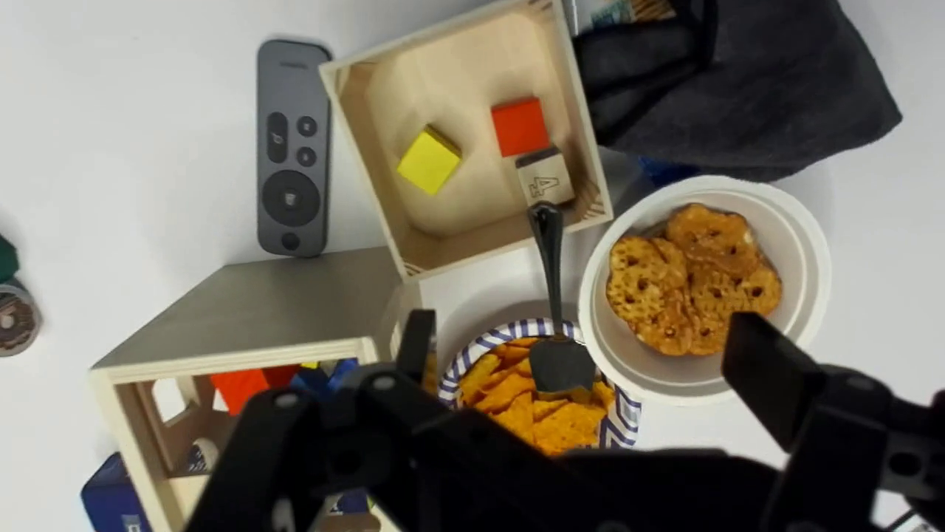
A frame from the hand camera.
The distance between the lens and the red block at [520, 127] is 32.6 cm.
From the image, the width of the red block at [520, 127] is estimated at 3.0 cm.
